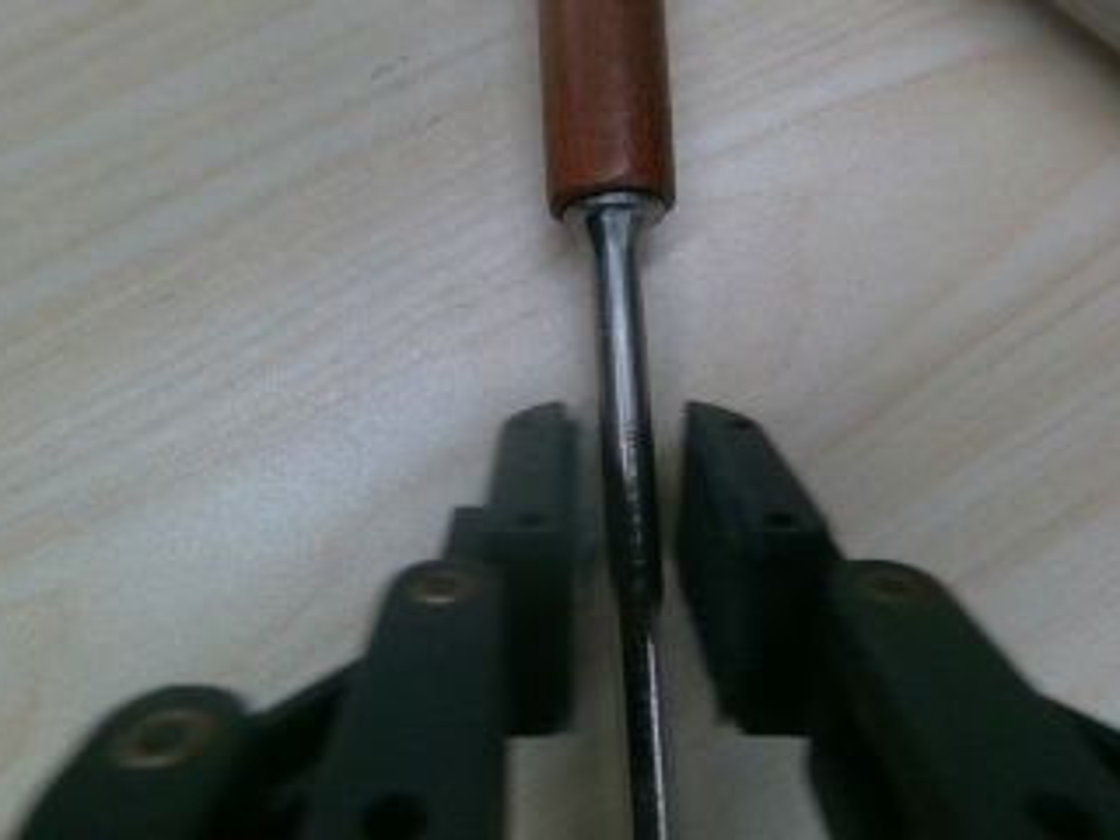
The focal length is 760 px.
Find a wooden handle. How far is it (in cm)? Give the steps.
Pixel: (607, 99)
Edge pixels: (542, 108), (665, 101)
Size in pixels = √((665 - 542)² + (108 - 101)²) = 123 px
True size ≈ 1.4 cm
Distance from the camera = focal length × true size / size in pixels = 760 × 1.4 / 123 = 8.7 cm
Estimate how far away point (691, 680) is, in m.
0.104
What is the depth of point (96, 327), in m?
0.114
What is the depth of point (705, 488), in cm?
8.3
